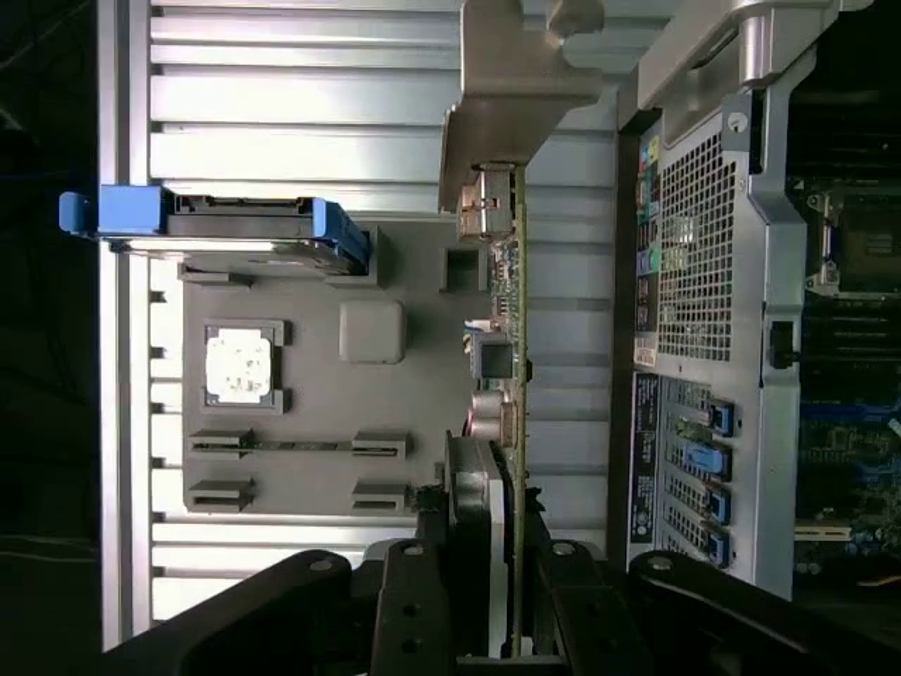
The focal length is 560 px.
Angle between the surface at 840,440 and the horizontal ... 1°
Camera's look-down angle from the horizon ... 89°
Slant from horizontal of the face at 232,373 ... 3°
